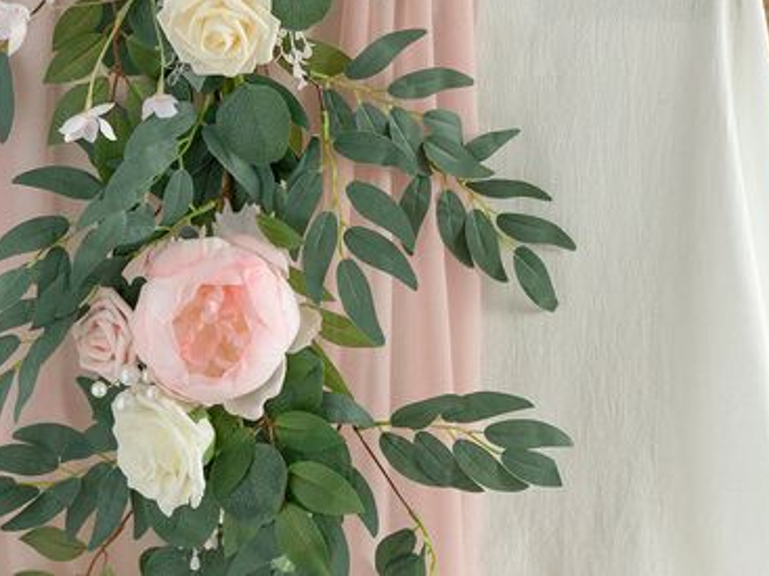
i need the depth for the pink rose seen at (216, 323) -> It's about 2401 millimetres away.
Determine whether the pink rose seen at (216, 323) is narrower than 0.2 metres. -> Yes.
